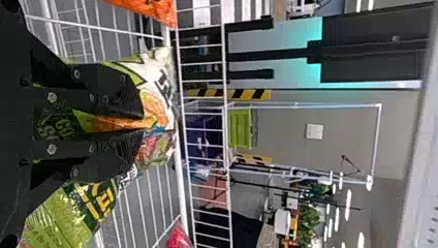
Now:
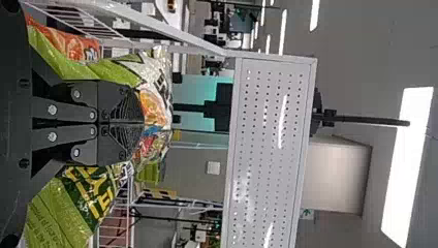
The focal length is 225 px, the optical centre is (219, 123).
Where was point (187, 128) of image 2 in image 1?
[279, 86]
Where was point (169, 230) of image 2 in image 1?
[262, 196]
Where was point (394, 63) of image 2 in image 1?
out of view
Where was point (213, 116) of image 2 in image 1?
[319, 61]
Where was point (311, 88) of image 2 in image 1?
out of view
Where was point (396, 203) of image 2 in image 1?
out of view
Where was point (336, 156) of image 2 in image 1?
out of view
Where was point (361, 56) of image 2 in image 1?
out of view
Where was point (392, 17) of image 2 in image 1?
out of view
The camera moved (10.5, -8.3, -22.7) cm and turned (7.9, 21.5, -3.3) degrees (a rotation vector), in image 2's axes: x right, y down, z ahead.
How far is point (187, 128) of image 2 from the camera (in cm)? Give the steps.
Same point in image 1: (279, 86)
Lens distortion: small
Corrected for the turn = (279, 86) rotated by (-7.9, -21.5, 3.3) degrees = (194, 119)
Disparity in y = 119 - 128 = -9 px, too small to triangulate
Depth ≈ 230.5 cm
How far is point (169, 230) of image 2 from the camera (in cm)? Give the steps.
Same point in image 1: (262, 196)
Lens distortion: small
Corrected for the turn = (262, 196) rotated by (-7.9, -21.5, 3.3) degrees = (171, 233)
Disparity in y = 233 - 230 = 3 px, too small to triangulate
Depth ≈ 476.7 cm
